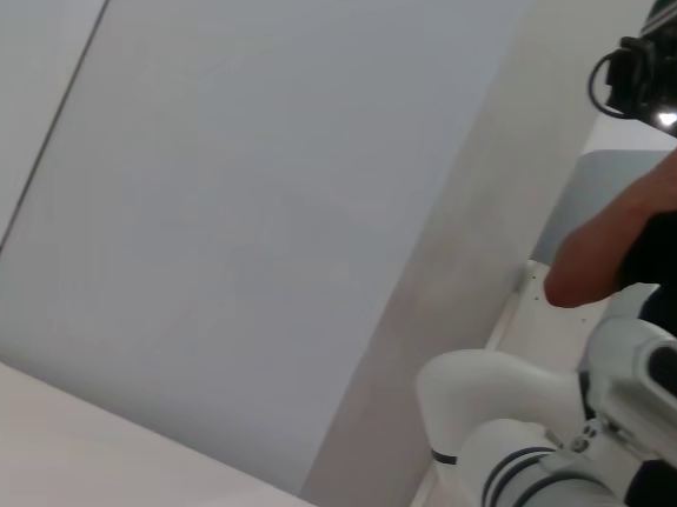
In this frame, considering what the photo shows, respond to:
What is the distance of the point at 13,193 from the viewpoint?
28.00 inches

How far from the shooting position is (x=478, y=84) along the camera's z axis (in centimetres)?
70.6

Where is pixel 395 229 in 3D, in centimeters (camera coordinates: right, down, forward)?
(5.7, -2.4, 71.8)

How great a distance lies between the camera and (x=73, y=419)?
65.6 cm

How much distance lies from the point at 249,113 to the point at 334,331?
235mm

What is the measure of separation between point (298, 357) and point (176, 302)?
0.449 feet

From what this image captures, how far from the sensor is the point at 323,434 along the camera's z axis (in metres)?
0.730

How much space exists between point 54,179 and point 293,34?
0.278 m

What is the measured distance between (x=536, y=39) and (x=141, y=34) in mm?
401

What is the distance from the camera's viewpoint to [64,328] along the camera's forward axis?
0.738 metres

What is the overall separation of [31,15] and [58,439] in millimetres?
383

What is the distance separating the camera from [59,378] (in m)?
0.741

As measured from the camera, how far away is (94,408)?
700 millimetres

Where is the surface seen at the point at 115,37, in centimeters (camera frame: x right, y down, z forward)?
(-21.7, -21.2, 71.2)

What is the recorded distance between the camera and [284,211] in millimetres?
723

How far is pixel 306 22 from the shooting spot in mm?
709

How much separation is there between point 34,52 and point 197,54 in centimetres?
14.9

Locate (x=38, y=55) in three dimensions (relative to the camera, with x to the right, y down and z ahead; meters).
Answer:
(-0.281, -0.186, 0.684)
